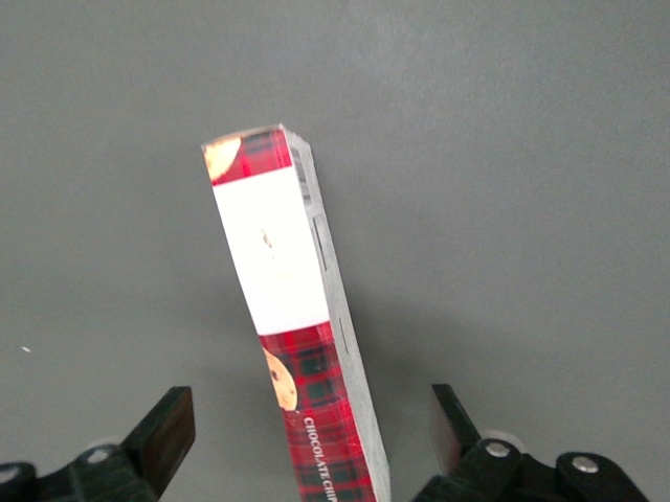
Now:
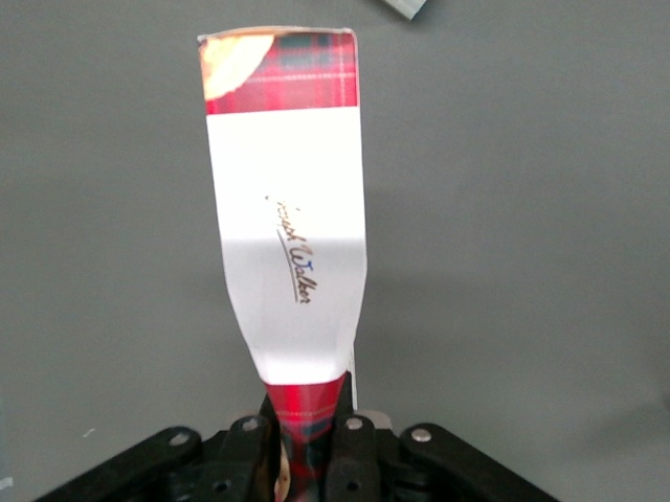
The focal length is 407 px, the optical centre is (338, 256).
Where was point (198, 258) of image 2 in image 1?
hidden
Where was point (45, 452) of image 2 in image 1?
out of view
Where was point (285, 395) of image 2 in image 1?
moved
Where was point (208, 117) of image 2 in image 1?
moved
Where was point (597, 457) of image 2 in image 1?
out of view
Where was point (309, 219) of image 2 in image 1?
moved
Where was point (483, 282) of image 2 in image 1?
[647, 277]
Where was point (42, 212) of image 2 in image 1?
[56, 31]
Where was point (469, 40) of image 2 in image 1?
out of view
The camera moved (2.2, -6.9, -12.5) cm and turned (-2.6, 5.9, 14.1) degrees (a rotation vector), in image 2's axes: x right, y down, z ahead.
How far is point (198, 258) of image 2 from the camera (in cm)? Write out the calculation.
In image 1: hidden, so can't triangulate
Estimated depth ≈ 38.2 cm
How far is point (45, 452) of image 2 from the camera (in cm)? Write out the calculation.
In image 1: out of view, so can't triangulate
Estimated depth ≈ 42.4 cm
